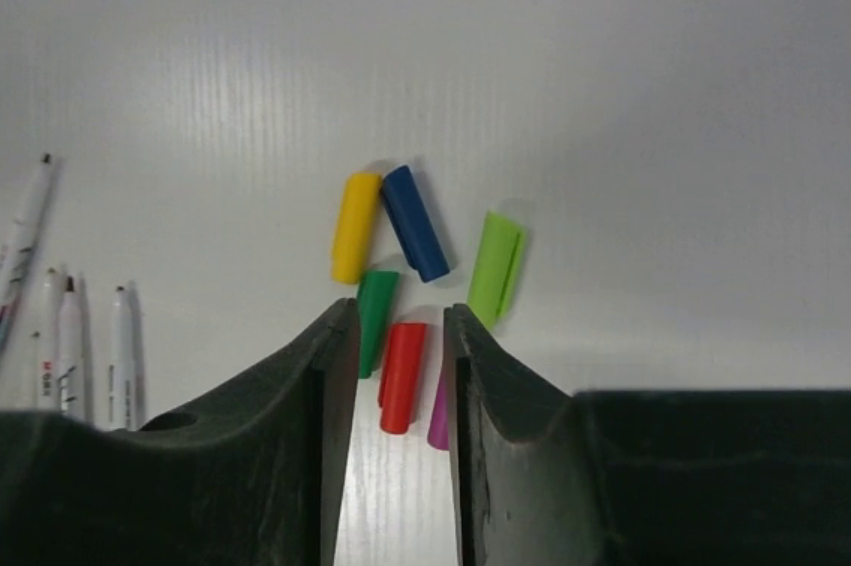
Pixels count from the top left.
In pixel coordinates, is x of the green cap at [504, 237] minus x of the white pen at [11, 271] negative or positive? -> Positive
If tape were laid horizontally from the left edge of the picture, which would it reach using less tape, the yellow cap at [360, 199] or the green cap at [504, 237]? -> The yellow cap
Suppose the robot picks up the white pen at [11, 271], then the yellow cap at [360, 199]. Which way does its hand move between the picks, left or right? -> Right
